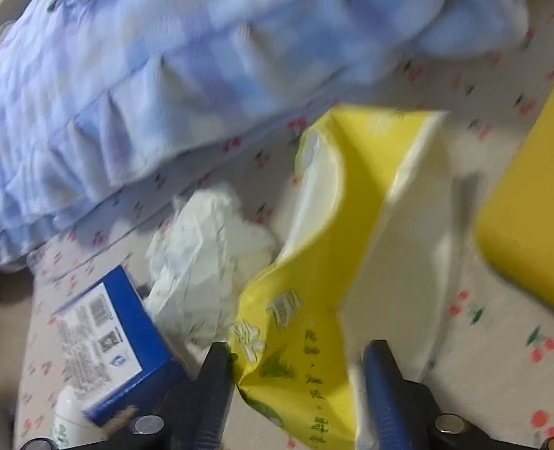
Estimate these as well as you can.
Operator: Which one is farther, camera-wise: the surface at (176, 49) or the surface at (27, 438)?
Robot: the surface at (27, 438)
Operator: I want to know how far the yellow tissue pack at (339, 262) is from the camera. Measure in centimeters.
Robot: 10.1 cm
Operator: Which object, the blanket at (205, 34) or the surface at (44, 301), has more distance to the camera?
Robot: the surface at (44, 301)
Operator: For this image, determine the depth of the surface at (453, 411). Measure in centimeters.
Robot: 11.8 cm
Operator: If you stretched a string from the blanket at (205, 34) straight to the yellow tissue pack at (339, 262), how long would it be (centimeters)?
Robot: 13.2 cm
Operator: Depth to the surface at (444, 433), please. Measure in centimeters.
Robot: 5.8 cm
